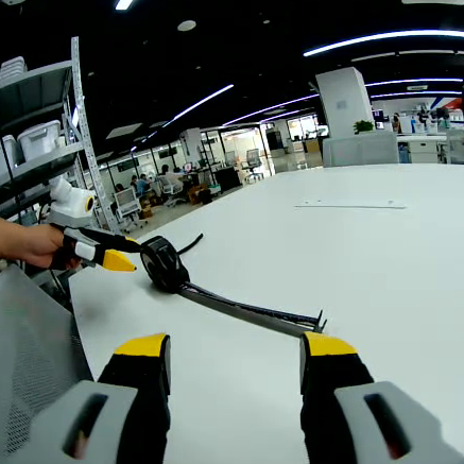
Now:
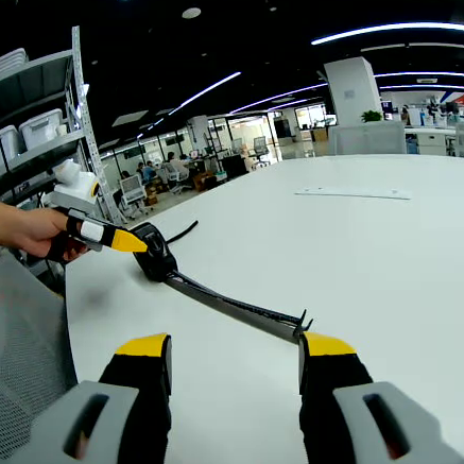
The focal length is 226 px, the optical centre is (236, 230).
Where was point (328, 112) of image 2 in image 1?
[320, 122]
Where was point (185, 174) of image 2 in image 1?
[179, 187]
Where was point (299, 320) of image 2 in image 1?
[317, 320]
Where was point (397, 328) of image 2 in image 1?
[401, 322]
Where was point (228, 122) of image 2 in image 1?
[221, 135]
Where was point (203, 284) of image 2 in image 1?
[216, 293]
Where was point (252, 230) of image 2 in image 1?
[258, 242]
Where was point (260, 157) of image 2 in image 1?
[253, 169]
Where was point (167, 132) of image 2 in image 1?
[160, 145]
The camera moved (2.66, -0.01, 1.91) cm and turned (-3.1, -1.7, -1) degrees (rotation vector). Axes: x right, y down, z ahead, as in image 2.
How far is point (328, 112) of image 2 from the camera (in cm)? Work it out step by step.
Match in image 1: (320, 122)
Lens distortion: too large to triangulate
Depth ~ 447.5 cm
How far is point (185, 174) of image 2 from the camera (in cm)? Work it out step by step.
Match in image 1: (179, 187)
Lens distortion: small
Without the rotation = (179, 187) rotated by (3.1, 1.7, 1) degrees = (186, 174)
Shift in x = 186 - 185 = 1 px, too small to triangulate
Depth ~ 474.7 cm
